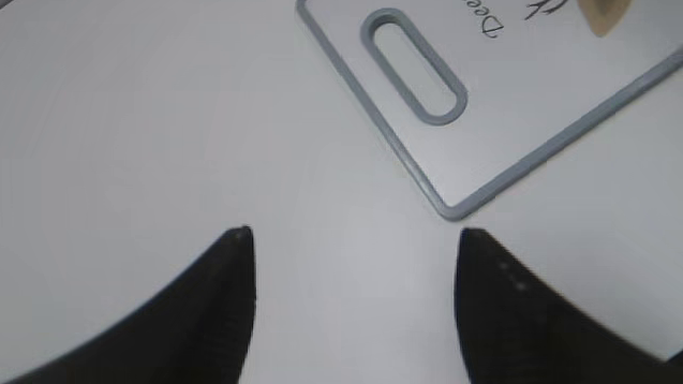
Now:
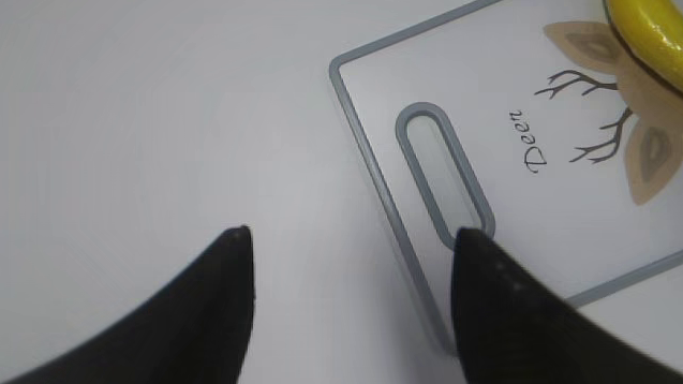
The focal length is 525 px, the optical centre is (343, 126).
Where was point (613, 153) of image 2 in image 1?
[566, 0]
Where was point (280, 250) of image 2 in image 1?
[281, 166]
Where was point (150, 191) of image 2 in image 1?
[166, 145]
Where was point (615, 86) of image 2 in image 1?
out of view
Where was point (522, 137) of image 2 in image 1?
[476, 11]
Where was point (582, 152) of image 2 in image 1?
[536, 8]
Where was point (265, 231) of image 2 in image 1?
[265, 153]
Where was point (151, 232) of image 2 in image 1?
[171, 178]
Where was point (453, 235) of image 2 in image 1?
[431, 112]
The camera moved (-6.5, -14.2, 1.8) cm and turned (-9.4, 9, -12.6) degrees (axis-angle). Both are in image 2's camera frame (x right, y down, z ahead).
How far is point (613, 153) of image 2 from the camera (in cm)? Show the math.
Same point in image 1: (566, 0)
Lens distortion: small
Without the rotation = (566, 0) rotated by (9.4, -9, 12.6) degrees = (513, -41)
Shift in y = -41 − 153 = -194 px
Pixels from centre = -41 − 126 = -167 px
Depth = (focal length × move down − pixels from centre × move ahead) / shift = (525 × (-14.2) − (-167) × 1.8) / (-194) = (-7455 − (-300.6)) / (-194) = -7154.4 / (-194) = 36.9 cm
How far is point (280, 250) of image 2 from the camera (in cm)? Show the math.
Same point in image 1: (281, 166)
Lens distortion: small
Without the rotation = (281, 166) rotated by (9.4, -9, 12.6) degrees = (197, 56)
Shift in y = 56 − 250 = -194 px
Pixels from centre = 56 − 126 = -70 px
Depth = (focal length × move down − pixels from centre × move ahead) / shift = (525 × (-14.2) − (-70) × 1.8) / (-194) = (-7455 − (-126)) / (-194) = -7329 / (-194) = 37.8 cm
